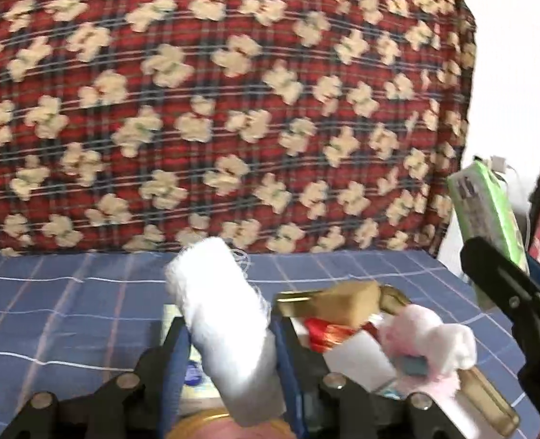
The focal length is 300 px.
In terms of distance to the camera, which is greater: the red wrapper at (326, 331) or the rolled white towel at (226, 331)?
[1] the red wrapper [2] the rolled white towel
[1] the red wrapper
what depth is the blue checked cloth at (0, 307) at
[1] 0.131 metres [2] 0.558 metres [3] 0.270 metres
[3] 0.270 metres
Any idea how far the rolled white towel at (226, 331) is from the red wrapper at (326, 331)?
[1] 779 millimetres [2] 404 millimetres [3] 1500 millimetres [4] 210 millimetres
[4] 210 millimetres
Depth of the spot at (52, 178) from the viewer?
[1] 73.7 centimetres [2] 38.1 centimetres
[2] 38.1 centimetres
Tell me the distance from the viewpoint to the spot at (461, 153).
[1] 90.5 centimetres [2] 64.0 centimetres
[2] 64.0 centimetres
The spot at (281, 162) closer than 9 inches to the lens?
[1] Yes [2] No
[2] No
